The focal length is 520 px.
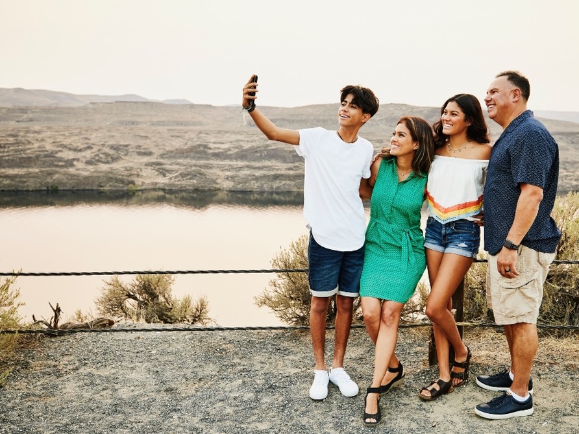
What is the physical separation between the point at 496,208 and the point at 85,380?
2685mm

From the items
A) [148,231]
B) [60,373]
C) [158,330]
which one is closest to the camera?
[60,373]

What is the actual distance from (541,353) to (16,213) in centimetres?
2562

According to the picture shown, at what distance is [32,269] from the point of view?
1492cm

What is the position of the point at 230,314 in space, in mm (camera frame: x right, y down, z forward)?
(-967, 1623, 8765)

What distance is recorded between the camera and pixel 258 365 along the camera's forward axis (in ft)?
11.6

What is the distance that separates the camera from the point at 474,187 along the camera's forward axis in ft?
8.51

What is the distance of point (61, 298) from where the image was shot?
35.5 feet

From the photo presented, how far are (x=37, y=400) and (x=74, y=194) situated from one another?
98.1ft

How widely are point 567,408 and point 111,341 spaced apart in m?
3.20

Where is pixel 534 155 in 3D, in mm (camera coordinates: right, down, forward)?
(1126, -284, 2304)

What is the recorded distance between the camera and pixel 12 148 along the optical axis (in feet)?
119

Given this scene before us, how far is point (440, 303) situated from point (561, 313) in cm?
235

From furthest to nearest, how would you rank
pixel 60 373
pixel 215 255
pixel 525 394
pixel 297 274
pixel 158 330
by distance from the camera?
pixel 215 255 > pixel 297 274 > pixel 158 330 > pixel 60 373 > pixel 525 394

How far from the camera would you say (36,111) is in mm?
67026

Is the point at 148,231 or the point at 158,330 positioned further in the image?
the point at 148,231

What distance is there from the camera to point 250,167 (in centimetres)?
3473

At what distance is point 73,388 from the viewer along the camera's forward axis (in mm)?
3268

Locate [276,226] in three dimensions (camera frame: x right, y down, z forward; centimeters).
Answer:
(-49, 37, 2105)

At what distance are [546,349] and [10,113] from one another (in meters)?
70.9

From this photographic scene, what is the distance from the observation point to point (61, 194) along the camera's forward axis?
3034 cm

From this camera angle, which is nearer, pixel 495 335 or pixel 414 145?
pixel 414 145
